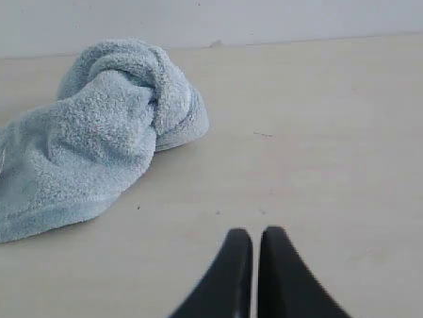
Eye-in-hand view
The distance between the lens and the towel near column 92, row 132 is 37.3 cm.
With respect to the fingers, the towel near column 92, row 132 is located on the left.
